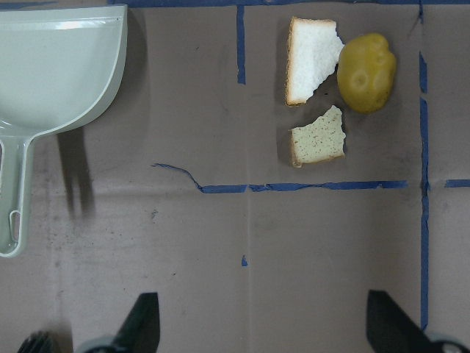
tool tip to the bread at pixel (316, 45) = 14 in.
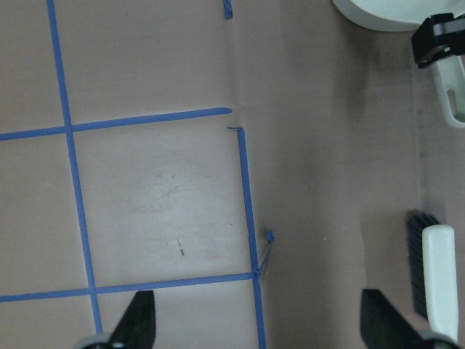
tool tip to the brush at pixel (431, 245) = 14 in.
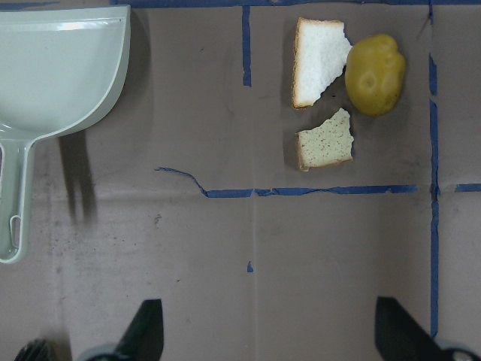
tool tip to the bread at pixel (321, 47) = 14 in.
